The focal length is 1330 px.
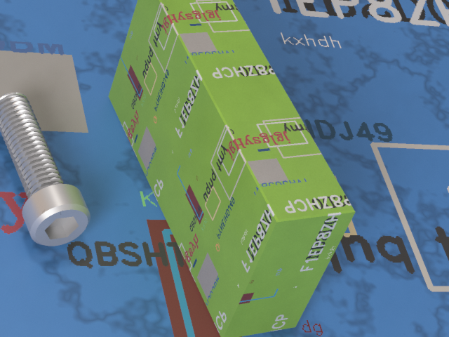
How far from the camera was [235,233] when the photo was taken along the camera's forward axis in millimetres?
628

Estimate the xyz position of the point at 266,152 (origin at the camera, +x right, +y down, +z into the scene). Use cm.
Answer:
(2.0, -0.7, 62.1)

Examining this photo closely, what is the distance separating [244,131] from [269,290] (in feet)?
0.25

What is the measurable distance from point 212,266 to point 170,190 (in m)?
0.06

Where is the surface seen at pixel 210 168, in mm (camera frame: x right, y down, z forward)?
(-7, 0, 646)

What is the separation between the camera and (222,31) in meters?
0.68

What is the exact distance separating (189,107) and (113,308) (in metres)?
0.11

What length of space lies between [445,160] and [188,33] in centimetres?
20.9

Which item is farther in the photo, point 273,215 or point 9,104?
point 9,104

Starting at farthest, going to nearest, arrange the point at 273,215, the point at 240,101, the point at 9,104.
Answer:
the point at 9,104 → the point at 240,101 → the point at 273,215

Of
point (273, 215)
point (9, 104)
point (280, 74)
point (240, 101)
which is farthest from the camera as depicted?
point (280, 74)

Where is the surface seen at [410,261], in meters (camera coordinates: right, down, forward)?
(0.102, 0.051, 0.728)

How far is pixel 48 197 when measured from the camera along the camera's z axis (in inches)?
25.40

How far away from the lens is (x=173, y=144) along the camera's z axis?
680 millimetres

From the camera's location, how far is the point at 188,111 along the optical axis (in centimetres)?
66.1

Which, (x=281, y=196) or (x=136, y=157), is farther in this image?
(x=136, y=157)

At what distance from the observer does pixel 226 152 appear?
2.061 feet

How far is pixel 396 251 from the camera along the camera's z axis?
2.397ft

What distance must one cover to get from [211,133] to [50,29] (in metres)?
0.18

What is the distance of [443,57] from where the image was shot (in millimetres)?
869

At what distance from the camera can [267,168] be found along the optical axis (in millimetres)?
613

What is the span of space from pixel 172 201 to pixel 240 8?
0.20m

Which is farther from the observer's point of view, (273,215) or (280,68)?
(280,68)
